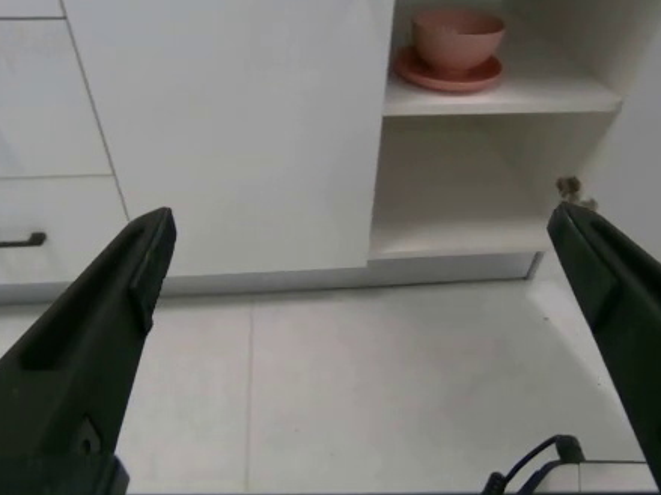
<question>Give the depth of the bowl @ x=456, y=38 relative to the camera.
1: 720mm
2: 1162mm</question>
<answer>1</answer>
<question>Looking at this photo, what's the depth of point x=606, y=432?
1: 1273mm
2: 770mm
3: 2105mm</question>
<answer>2</answer>
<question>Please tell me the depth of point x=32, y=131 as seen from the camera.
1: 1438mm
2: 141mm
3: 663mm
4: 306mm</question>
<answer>3</answer>
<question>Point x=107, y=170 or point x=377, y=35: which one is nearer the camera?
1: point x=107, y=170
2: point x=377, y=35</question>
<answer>2</answer>
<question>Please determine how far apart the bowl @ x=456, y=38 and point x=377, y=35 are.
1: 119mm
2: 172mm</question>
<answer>2</answer>
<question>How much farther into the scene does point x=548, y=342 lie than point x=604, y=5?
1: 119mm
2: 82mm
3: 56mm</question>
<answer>1</answer>
